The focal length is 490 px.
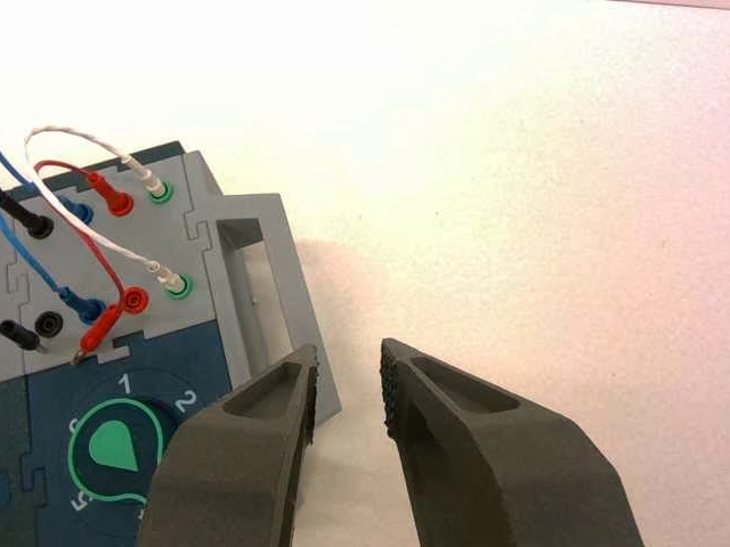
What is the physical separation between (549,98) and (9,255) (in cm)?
37.5

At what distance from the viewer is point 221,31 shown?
1.306 ft

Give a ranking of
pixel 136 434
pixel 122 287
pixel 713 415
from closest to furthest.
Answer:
pixel 136 434
pixel 122 287
pixel 713 415

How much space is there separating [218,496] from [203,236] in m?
0.198

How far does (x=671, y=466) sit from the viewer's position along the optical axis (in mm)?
296

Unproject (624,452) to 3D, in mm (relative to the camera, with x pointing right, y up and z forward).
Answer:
(151, -106, 298)

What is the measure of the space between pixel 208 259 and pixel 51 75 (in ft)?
0.926

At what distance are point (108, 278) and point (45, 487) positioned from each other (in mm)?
102

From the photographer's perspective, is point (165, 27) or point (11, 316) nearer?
point (11, 316)

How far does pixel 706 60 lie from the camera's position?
38.5cm

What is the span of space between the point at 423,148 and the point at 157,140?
8.07 inches

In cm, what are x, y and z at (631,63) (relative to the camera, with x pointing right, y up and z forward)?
(20.2, 16.1, 38.5)

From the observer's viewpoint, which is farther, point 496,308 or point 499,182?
point 499,182

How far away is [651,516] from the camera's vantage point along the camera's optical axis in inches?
11.32

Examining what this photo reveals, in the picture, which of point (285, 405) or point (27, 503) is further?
point (27, 503)

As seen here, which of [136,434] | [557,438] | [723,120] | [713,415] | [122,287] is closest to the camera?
[557,438]

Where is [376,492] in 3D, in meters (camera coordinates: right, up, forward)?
(0.007, -0.131, 0.290)

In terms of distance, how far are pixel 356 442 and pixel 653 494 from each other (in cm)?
17.1

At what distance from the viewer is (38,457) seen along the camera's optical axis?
8.41 inches

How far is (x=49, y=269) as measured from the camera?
242 millimetres

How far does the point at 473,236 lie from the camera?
0.341 meters

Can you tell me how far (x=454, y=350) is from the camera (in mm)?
317

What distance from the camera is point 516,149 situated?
0.362m
